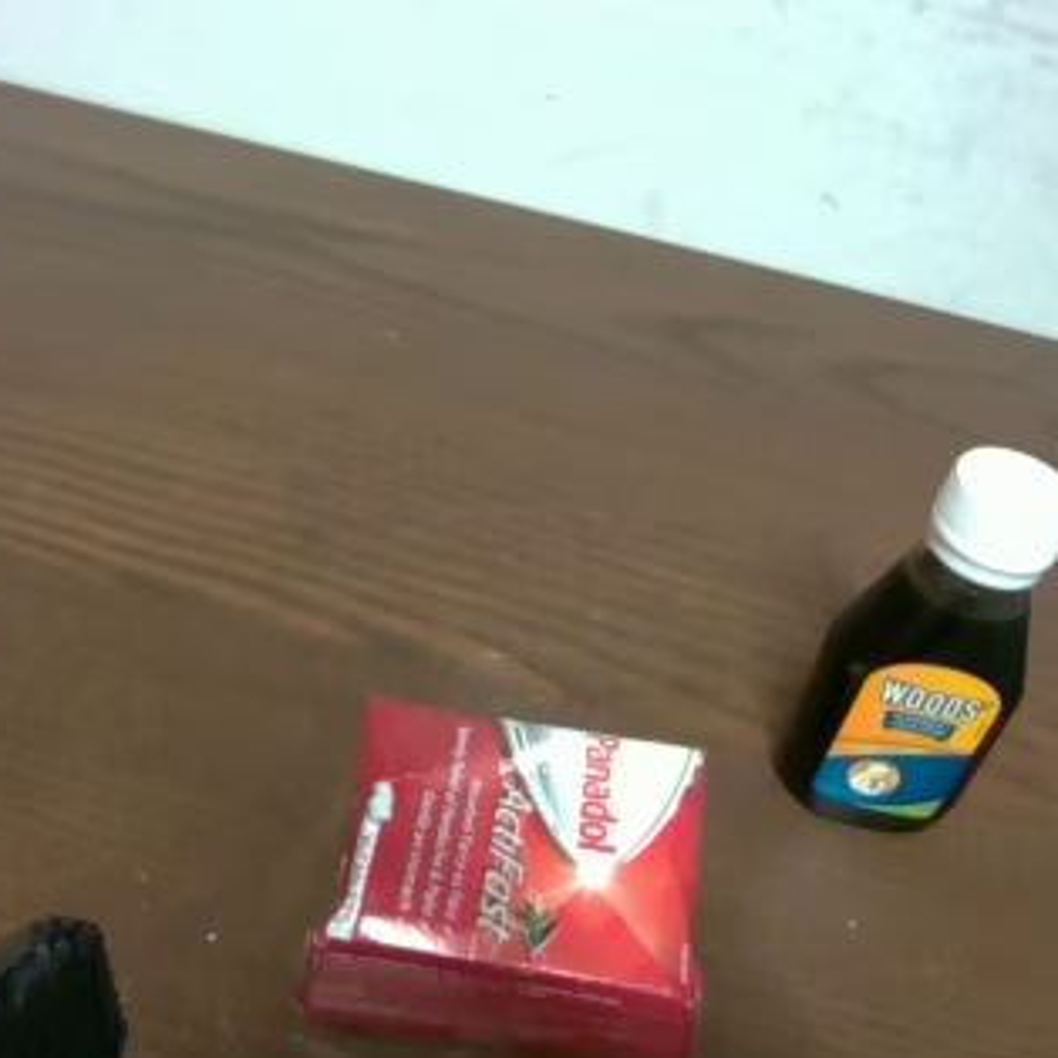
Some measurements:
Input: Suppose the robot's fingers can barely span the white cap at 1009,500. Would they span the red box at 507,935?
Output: no
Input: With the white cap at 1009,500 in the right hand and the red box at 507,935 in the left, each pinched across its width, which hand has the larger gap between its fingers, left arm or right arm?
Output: left arm
